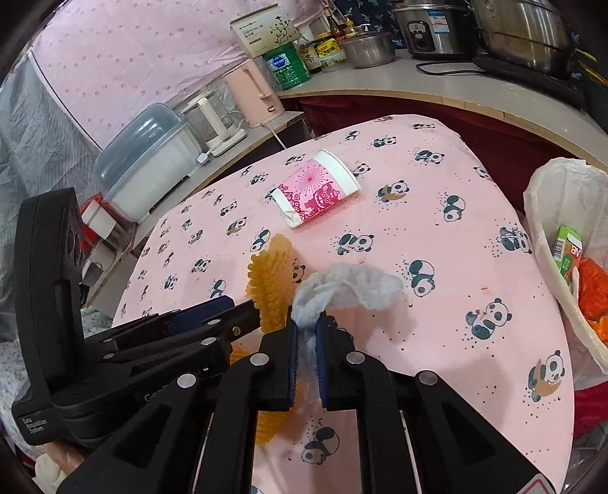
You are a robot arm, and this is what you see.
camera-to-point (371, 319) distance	6.6 inches
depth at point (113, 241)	23.7 inches
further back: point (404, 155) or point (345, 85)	point (345, 85)
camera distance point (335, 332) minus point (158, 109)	-19.0 inches
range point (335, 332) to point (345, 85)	24.4 inches
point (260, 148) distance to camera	25.5 inches
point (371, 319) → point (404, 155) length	8.3 inches
